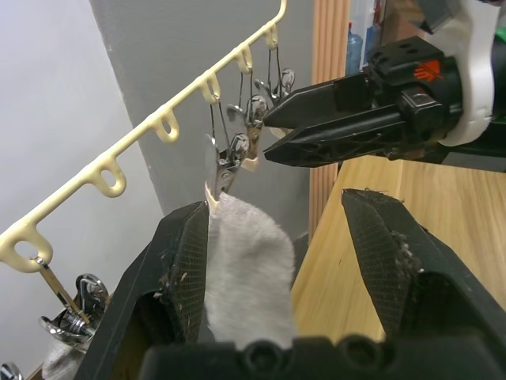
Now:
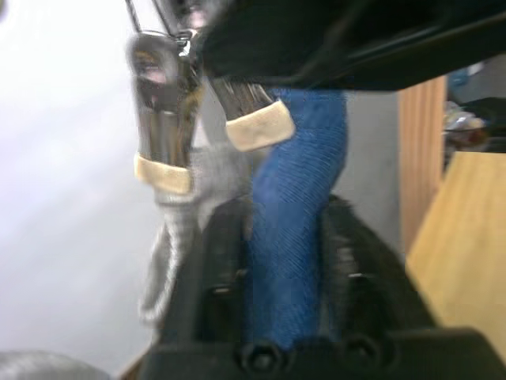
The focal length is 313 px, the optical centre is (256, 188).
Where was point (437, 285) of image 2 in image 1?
[333, 250]
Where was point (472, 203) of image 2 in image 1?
hidden
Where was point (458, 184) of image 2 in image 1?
[347, 179]
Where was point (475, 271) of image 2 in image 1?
hidden
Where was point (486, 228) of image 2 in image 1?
hidden
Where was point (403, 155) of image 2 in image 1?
hidden
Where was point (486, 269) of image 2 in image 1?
hidden
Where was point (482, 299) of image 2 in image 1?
hidden
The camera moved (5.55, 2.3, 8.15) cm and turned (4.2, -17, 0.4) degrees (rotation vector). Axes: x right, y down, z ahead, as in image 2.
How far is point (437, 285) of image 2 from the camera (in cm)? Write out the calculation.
Same point in image 1: (333, 250)
Lens distortion: small
With the camera's turn undone = (333, 250) rotated by (-4.2, 17, -0.4) degrees = (446, 283)
Shift in x = 446 - 437 = 9 px, too small to triangulate
Depth ≈ 26.5 cm
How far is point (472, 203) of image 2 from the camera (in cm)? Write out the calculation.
Same point in image 1: hidden, so can't triangulate
Depth ≈ 33.7 cm
